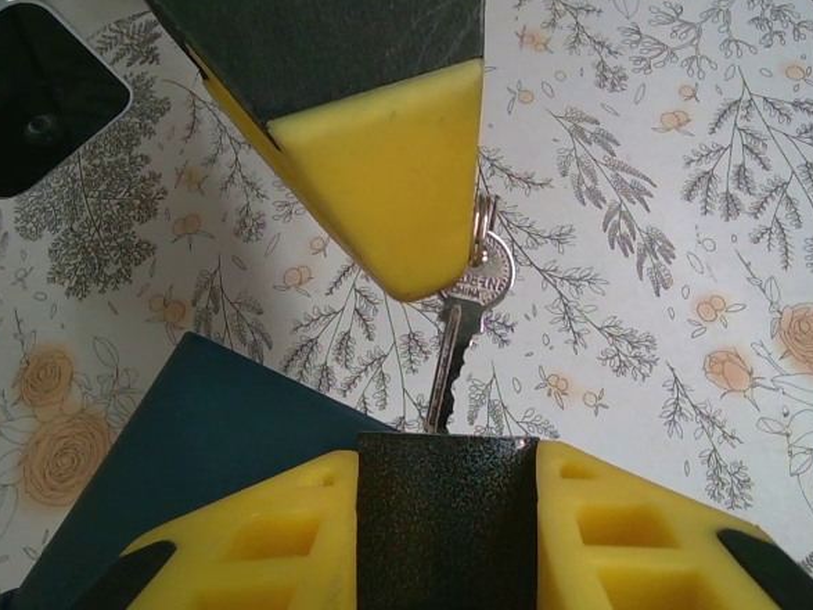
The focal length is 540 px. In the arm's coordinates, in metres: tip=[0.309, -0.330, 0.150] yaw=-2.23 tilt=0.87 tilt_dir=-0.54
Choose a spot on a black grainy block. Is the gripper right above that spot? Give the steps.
Black grainy block: pixel (446, 505)
Going straight down, the gripper lands at: (444, 475)
Error right in the picture ≈ 0.001 m
Error up in the picture ≈ -0.004 m
Picture right, in the arm's axes = (cos(yaw), sin(yaw)) = (cos(-2.23), sin(-2.23)) = (-0.612, -0.790)
Picture up, in the arm's axes = (-sin(yaw), cos(yaw)) = (0.790, -0.612)
Move = error right · picture right + error up · picture up = 0.001 · (-0.612, -0.790) + (-0.004) · (0.790, -0.612) = (-0.004, 0.002) m
New position = tip + move = (0.309, -0.330) + (-0.004, 0.002) = (0.305, -0.328) m
Length of the move = √((-0.004)² + 0.002²) = 0.004 m
Lined up (within 0.02 m)? 0.004 < 0.02, so yes
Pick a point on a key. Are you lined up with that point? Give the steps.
Key: pixel (486, 283)
Going straight down, the gripper lands at: (444, 475)
Error right in the picture ≈ 0.009 m
Error up in the picture ≈ 0.034 m
Picture right, in the arm's axes = (cos(yaw), sin(yaw)) = (cos(-2.23), sin(-2.23)) = (-0.612, -0.790)
Picture up, in the arm's axes = (-sin(yaw), cos(yaw)) = (0.790, -0.612)
Move = error right · picture right + error up · picture up = 0.009 · (-0.612, -0.790) + 0.034 · (0.790, -0.612) = (0.021, -0.028) m
New position = tip + move = (0.309, -0.330) + (0.021, -0.028) = (0.330, -0.358) m
Length of the move = √(0.021² + (-0.028)²) = 0.035 m
Lined up (within 0.02 m)? 0.035 ≥ 0.02, so no
